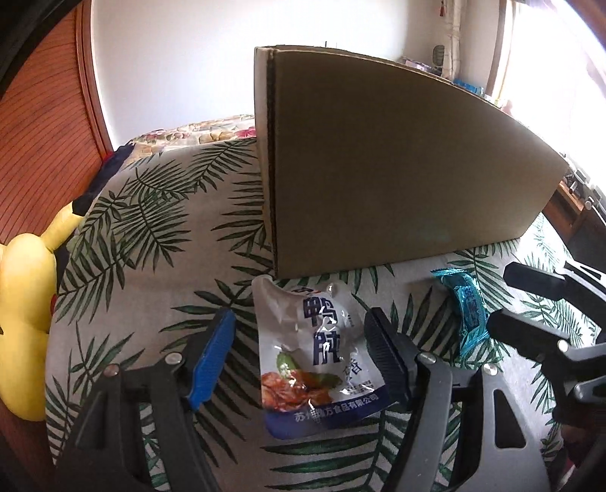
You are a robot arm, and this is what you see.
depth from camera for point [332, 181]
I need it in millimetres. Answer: 88 millimetres.
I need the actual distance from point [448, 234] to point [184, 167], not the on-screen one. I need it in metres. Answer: 0.260 metres.
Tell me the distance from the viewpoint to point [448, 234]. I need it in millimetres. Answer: 141 millimetres.
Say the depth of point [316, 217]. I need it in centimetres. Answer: 10.3 centimetres.
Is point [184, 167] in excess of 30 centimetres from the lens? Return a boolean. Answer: False
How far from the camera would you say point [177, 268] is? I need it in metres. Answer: 0.142 metres.
